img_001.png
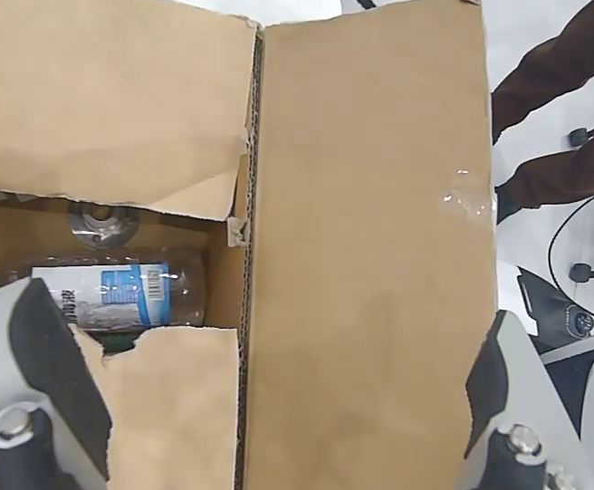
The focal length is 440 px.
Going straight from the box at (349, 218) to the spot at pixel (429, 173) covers 4.4 cm.
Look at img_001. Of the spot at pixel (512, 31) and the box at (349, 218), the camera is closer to the box at (349, 218).
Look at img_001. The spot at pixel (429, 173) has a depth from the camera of 21.7 cm.
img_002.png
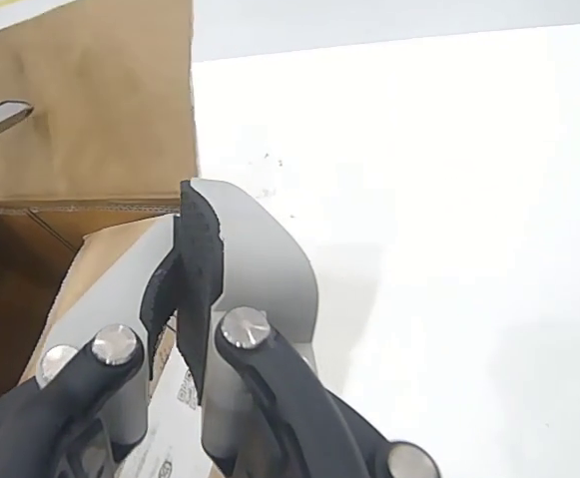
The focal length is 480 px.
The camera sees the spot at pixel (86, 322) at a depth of 8.7 cm.
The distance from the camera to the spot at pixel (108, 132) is 24.8 cm.
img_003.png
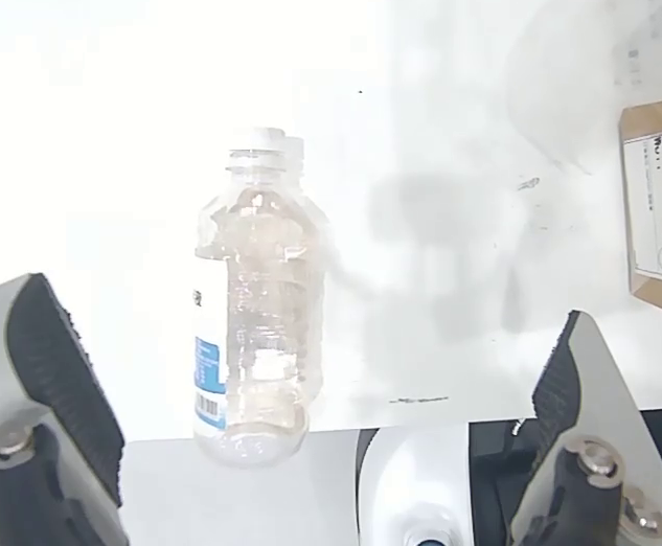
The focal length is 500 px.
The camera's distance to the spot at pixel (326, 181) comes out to 29.7 cm.
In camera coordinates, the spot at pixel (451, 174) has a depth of 29.4 cm.
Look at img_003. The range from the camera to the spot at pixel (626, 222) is 29.5 cm.
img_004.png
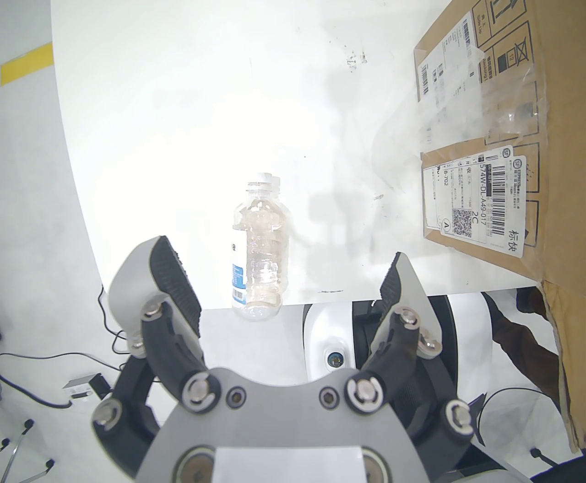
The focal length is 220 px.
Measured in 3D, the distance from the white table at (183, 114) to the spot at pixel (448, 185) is 33.6 cm.
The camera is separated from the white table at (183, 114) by 28.3 cm.
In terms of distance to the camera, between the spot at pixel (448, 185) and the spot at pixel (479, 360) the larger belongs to the spot at pixel (479, 360).
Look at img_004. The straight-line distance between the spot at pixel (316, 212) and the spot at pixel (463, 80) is 20.0 cm.
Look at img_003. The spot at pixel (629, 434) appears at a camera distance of 9.4 cm.
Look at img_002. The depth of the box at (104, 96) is 24.4 cm.
